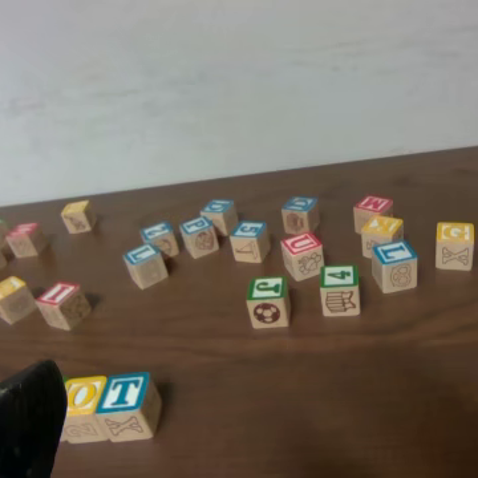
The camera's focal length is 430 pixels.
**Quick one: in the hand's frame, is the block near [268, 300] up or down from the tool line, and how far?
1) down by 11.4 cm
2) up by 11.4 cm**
1

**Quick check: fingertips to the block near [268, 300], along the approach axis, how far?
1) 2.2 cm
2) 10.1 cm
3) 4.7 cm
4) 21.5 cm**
4

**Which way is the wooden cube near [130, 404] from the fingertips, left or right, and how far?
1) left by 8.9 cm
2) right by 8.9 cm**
1

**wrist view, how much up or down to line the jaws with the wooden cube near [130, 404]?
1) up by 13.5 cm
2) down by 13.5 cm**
2

